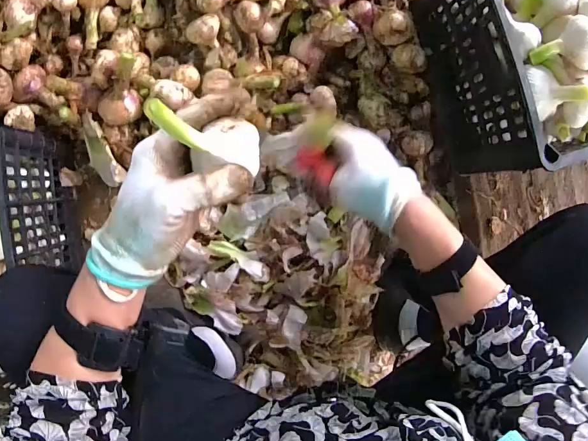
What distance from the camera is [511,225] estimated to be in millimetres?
609

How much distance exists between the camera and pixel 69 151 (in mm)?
579

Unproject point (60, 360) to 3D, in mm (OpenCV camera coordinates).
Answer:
(-167, 111, 245)

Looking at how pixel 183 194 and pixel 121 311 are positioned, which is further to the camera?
pixel 121 311

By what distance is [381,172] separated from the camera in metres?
0.334

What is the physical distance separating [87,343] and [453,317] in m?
0.295

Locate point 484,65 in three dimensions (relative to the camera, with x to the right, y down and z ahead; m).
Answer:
(0.253, -0.187, 0.440)

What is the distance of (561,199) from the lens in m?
0.607

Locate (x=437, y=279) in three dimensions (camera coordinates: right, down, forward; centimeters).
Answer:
(12.8, 5.4, 33.2)

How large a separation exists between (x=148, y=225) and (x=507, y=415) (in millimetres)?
301

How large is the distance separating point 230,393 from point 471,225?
460 millimetres

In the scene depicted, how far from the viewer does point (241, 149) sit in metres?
0.257

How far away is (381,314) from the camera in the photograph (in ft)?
2.132

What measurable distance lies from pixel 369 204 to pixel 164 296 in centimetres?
38.9

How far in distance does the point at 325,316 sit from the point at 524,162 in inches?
14.72

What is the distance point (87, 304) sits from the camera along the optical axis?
24.6 centimetres

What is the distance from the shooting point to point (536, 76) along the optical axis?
14.39 inches

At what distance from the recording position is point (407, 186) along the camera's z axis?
33.8 centimetres

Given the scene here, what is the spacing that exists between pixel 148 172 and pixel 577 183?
72.5cm
